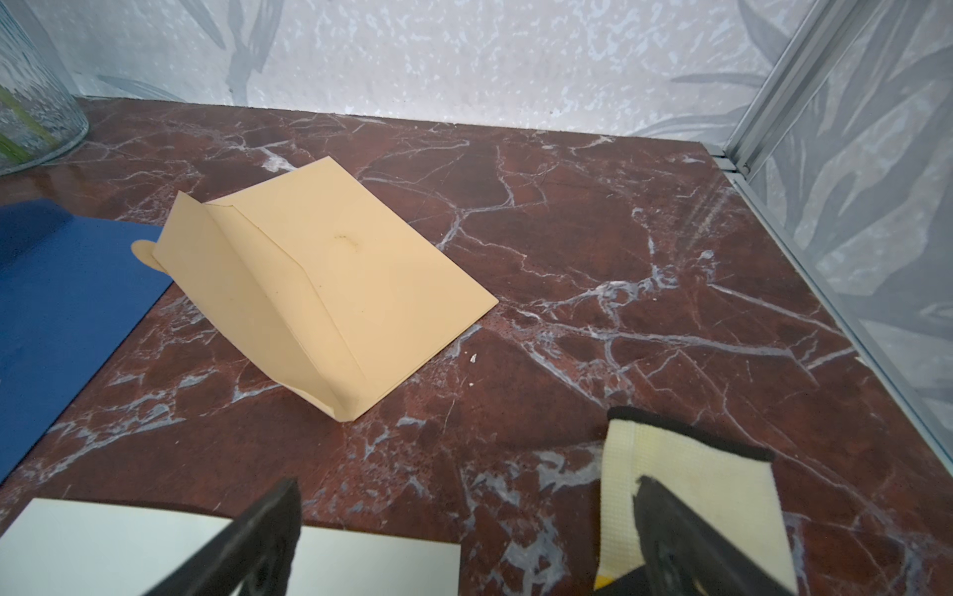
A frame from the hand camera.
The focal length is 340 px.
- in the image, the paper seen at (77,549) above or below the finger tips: Below
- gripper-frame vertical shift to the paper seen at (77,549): Down 5.6 centimetres
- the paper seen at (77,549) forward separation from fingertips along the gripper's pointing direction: 1.5 centimetres
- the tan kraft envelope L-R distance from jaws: Left 10.2 centimetres
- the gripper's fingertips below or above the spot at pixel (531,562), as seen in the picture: Above
